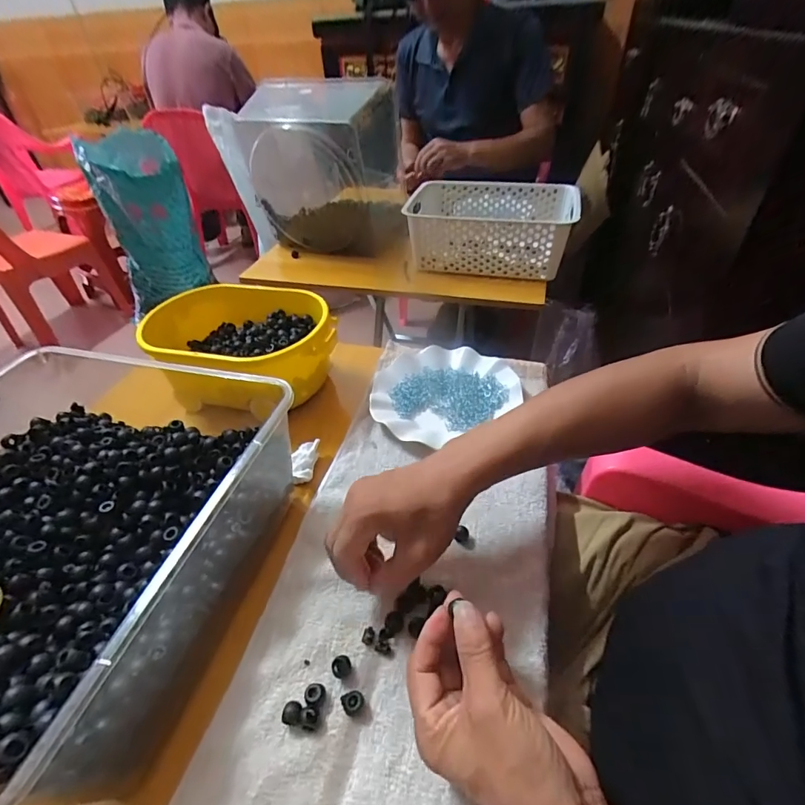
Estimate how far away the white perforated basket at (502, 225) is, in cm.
85.1
